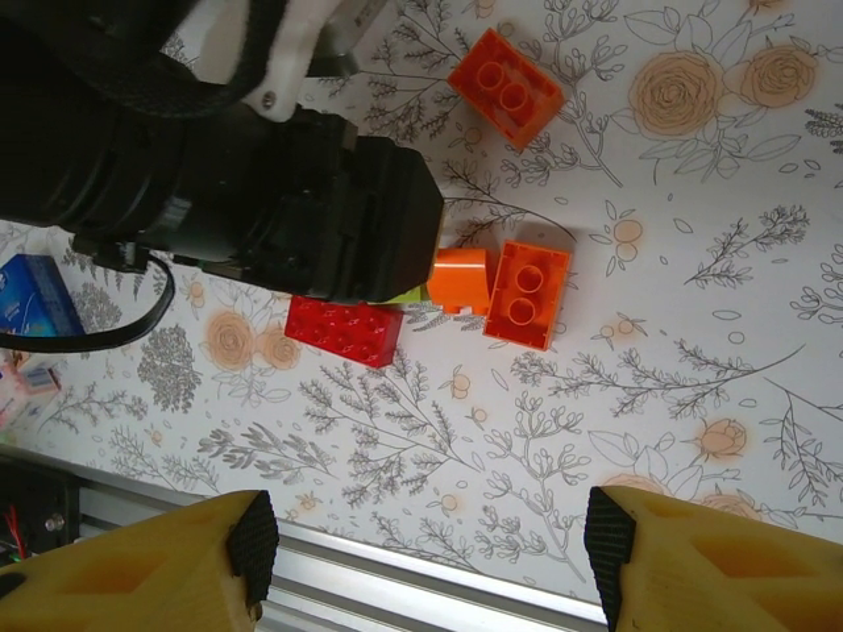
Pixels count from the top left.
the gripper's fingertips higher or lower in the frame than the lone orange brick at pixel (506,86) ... lower
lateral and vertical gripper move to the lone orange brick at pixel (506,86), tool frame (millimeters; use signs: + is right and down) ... (39, -68)
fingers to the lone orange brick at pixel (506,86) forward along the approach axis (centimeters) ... 19.6
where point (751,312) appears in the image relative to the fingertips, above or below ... above
